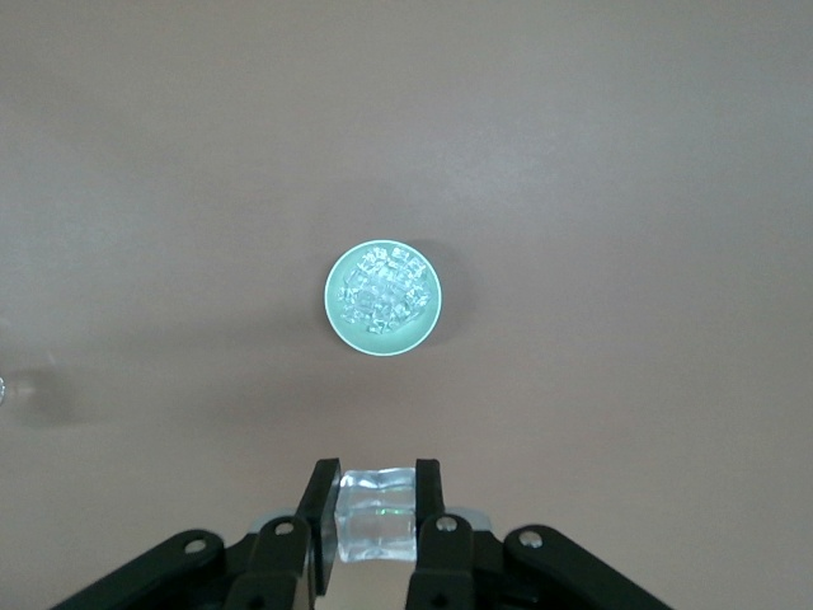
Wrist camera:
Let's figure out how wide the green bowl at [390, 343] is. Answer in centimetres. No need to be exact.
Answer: 13 cm
